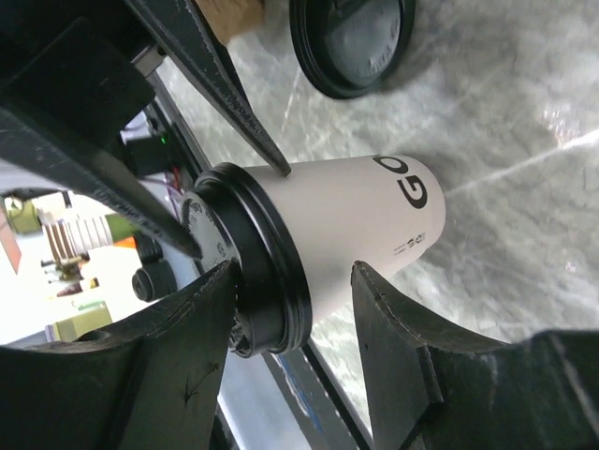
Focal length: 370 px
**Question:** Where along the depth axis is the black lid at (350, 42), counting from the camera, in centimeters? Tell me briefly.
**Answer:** The black lid at (350, 42) sits 22.1 centimetres from the camera.

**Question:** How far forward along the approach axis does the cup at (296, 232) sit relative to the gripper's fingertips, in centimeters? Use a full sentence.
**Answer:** Only counting the approach direction, the cup at (296, 232) is forward of the fingertip plane by 0.5 centimetres.

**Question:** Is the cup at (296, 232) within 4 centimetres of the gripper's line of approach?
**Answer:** yep

